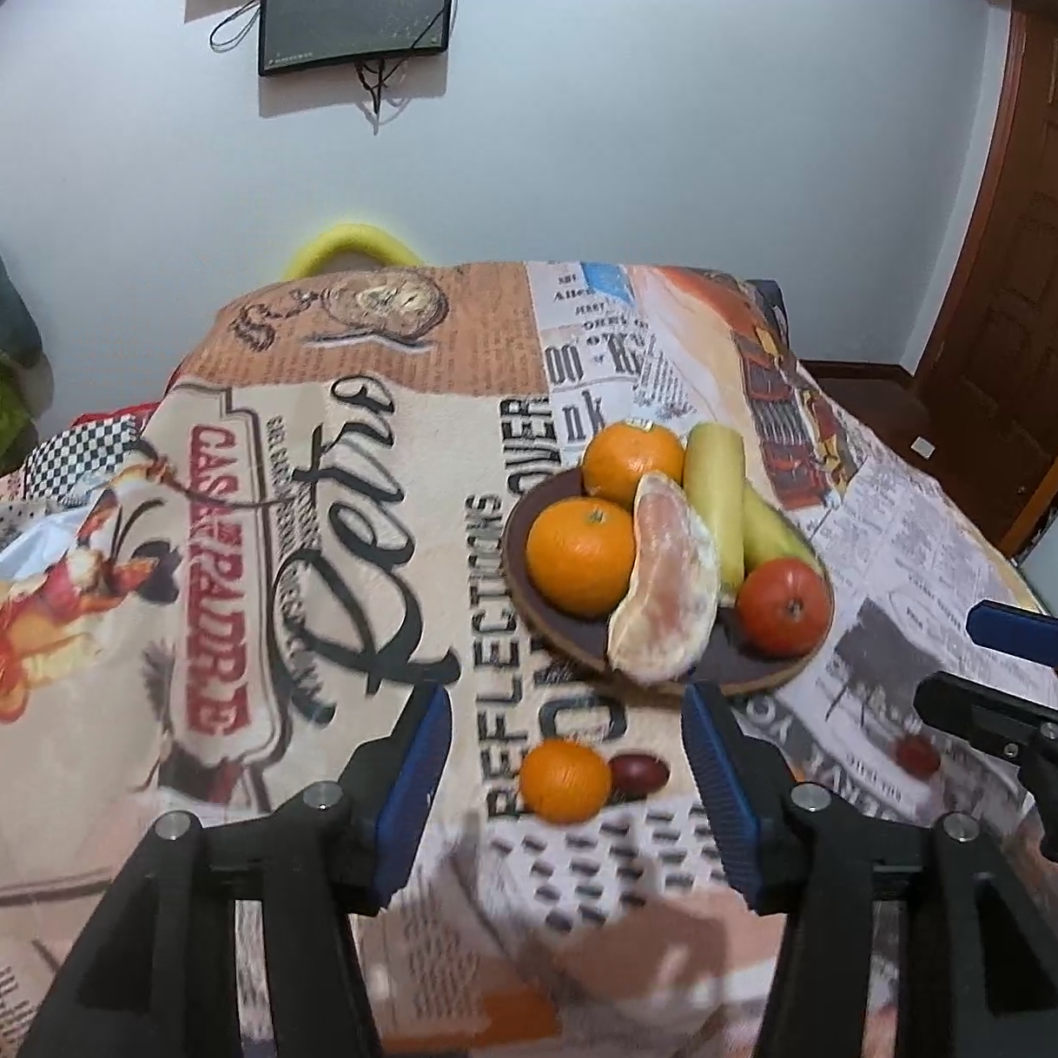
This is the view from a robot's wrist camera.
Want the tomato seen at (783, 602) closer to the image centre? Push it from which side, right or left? Right
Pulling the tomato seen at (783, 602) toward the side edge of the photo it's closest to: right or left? Right
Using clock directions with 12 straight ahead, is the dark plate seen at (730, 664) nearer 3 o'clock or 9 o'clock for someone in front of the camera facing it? 9 o'clock
